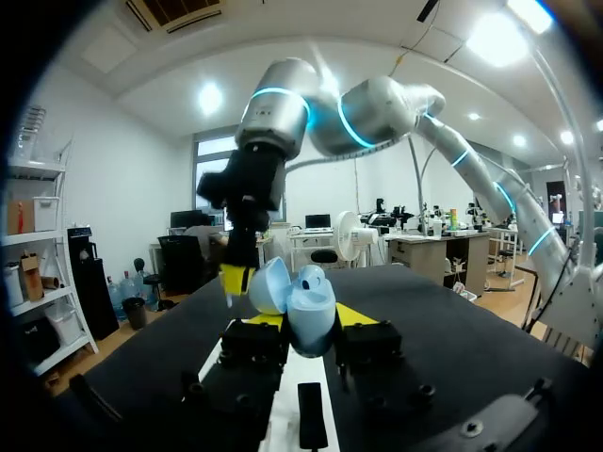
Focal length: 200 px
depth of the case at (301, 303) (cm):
9.9
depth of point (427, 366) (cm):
17.0
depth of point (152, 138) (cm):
189.9
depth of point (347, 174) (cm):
280.1
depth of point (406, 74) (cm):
152.1
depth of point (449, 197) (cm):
262.1
